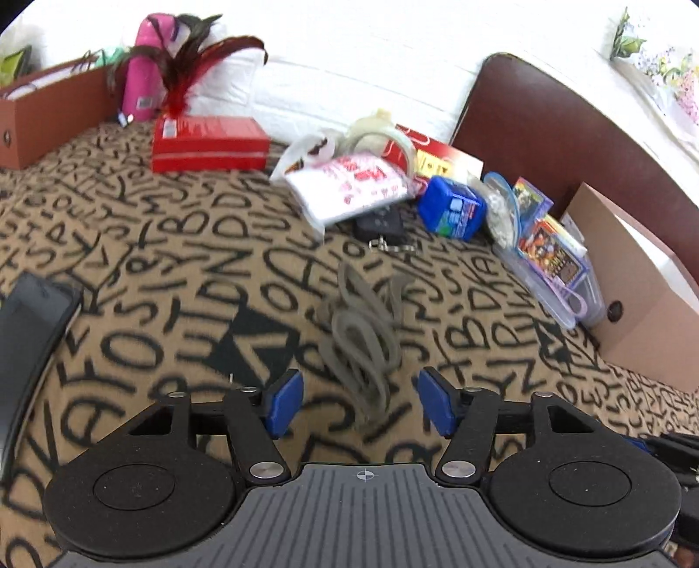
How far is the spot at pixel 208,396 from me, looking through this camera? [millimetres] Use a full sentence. The z-distance from the camera to the spot at pixel 208,396 is 151 millimetres.
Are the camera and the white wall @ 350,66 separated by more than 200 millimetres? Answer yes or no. Yes
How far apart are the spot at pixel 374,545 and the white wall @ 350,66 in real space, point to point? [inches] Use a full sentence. The spot at pixel 374,545 and the white wall @ 350,66 sit about 20.1 inches from each other.
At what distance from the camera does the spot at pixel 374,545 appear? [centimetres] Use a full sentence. The spot at pixel 374,545 is at a depth of 4.1 centimetres.
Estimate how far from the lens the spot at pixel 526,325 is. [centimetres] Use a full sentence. The distance between the lens and the spot at pixel 526,325 is 28.7 centimetres.
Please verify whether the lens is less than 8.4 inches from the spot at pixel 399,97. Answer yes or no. No
